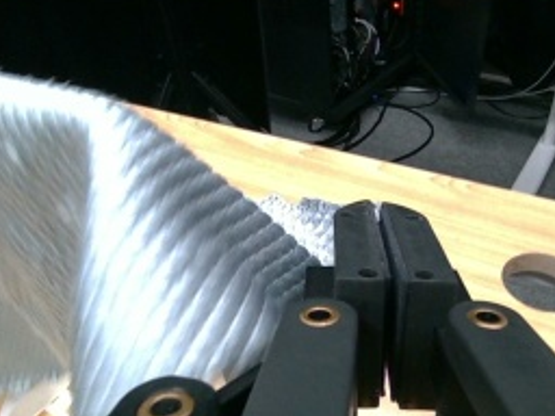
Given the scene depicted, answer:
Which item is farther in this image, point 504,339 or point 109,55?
point 109,55

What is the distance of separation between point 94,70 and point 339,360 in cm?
141.0

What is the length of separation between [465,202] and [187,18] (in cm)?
125.5

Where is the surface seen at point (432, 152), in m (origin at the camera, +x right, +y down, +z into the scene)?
(0.513, -0.183, 1.513)

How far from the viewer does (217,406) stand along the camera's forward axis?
5.9 cm

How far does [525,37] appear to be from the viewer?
5.352 feet

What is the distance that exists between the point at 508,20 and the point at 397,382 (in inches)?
75.03

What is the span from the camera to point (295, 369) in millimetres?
60

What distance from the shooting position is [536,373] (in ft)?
0.183

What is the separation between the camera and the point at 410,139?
1584 millimetres

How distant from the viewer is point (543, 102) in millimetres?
1656

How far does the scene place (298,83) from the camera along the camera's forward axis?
60.78 inches

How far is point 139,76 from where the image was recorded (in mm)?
1435

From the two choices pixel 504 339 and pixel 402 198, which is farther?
pixel 402 198

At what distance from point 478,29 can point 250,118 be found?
734mm

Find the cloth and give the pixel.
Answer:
(96, 282)

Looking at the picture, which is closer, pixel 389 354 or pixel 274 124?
pixel 389 354

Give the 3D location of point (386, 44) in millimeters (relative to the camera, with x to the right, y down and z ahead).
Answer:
(422, -626, 1786)
